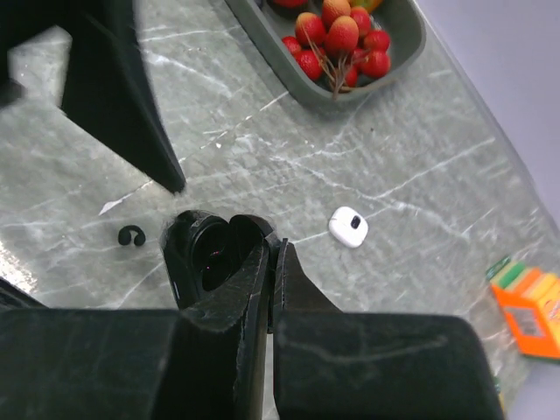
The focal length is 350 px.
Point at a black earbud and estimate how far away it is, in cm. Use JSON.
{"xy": [125, 236], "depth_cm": 35.0}
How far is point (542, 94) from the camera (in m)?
0.571
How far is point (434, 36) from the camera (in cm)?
61.9
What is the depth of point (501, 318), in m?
0.565
